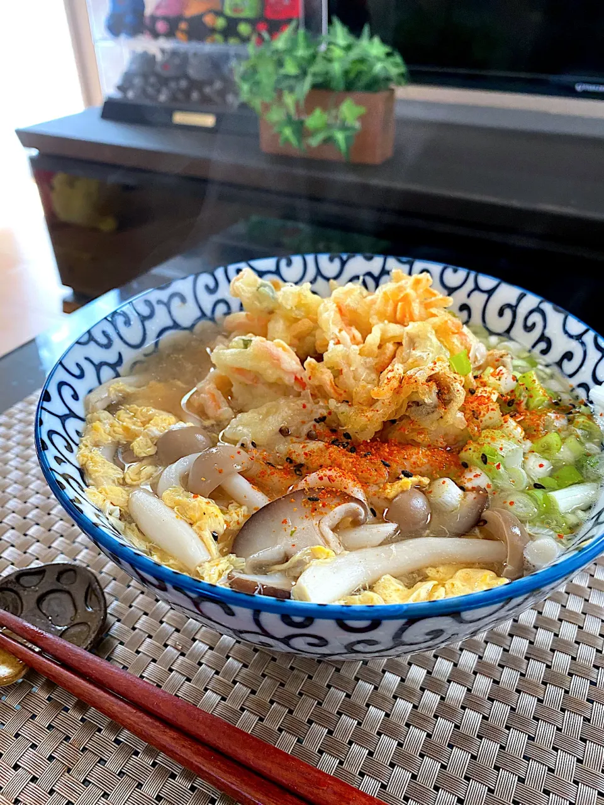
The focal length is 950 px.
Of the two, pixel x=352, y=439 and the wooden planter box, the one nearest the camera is pixel x=352, y=439.
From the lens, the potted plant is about 93.9 centimetres away.
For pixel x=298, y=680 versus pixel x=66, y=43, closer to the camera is pixel x=298, y=680.
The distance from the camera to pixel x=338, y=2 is 89.3 centimetres.
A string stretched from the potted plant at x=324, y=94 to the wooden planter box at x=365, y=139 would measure 6.0 centimetres.
